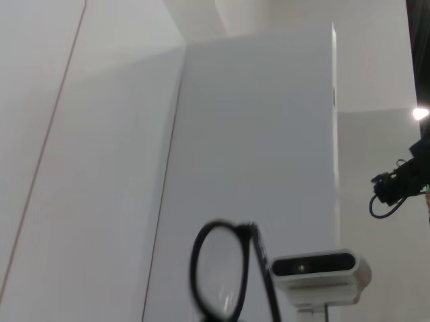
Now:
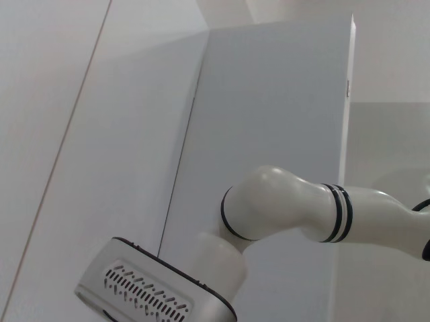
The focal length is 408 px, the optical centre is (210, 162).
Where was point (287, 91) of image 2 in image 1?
[272, 104]
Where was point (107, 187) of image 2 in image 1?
[88, 219]
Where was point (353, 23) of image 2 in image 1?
[333, 31]
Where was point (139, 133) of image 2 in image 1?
[120, 157]
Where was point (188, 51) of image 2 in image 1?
[166, 67]
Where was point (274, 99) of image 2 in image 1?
[259, 113]
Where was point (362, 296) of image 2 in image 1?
[358, 309]
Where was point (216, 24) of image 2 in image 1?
[191, 39]
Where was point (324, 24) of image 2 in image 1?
[304, 33]
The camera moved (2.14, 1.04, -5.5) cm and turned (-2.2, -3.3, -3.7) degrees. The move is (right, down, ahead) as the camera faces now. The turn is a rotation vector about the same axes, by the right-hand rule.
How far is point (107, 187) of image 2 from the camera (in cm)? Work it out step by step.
Match in image 1: (88, 219)
Lens distortion: small
With the camera's turn undone = (88, 219) rotated by (2.2, 3.3, 3.7) degrees = (111, 195)
Shift in y = 195 - 187 = 8 px, too small to triangulate
Depth by eye ≈ 73.6 cm
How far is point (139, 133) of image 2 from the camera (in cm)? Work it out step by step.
Match in image 1: (120, 157)
Lens distortion: small
With the camera's turn undone = (120, 157) rotated by (2.2, 3.3, 3.7) degrees = (145, 136)
Shift in x = 145 - 139 = 6 px, too small to triangulate
Depth by eye ≈ 82.1 cm
